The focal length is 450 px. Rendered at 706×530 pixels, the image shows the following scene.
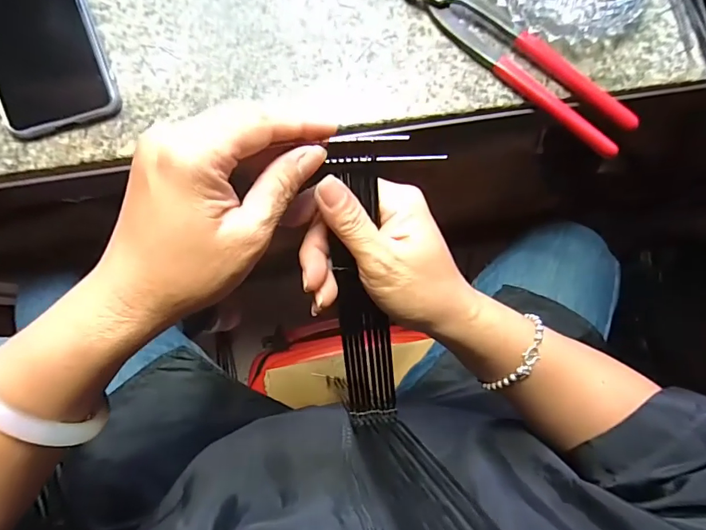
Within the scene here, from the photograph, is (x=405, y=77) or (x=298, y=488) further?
(x=405, y=77)

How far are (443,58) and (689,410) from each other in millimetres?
288

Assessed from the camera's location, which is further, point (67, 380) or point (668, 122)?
point (668, 122)

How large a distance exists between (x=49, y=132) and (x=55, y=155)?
1.6 centimetres

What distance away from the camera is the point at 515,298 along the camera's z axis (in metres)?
0.47

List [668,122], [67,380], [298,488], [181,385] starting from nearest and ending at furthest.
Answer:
1. [67,380]
2. [298,488]
3. [181,385]
4. [668,122]

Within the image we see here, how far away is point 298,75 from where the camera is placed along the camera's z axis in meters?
0.33

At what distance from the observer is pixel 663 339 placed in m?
1.01

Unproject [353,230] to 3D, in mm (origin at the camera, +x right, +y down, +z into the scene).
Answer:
(0, -18, 237)

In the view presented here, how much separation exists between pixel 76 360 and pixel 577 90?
0.36 metres

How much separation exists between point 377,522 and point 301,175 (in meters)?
0.19

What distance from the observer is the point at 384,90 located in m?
0.33

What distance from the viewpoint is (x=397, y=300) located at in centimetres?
24.4

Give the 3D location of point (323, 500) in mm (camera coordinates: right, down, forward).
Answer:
(-17, 138, 263)

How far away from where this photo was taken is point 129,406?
421 mm

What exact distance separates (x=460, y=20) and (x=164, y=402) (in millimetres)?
416

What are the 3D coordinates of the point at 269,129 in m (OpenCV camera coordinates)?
(-0.037, -0.060, 0.201)

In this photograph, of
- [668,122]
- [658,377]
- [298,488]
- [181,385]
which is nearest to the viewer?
[298,488]

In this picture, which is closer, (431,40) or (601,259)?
(431,40)

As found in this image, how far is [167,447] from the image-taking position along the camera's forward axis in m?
0.42

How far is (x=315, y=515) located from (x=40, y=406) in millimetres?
146

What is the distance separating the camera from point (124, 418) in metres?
0.42

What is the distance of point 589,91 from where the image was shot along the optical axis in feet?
1.06
